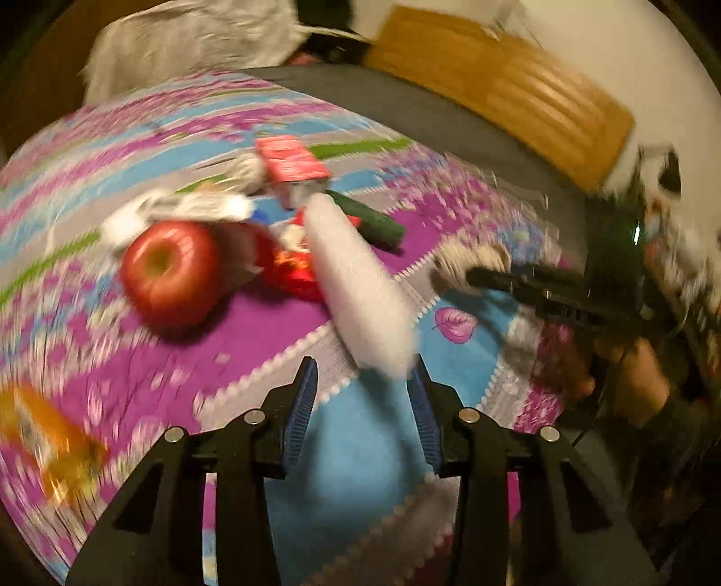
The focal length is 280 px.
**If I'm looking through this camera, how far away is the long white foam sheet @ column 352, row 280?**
0.150m.

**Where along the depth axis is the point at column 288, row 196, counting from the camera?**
0.243m.

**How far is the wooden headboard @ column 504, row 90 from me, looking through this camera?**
0.872m.

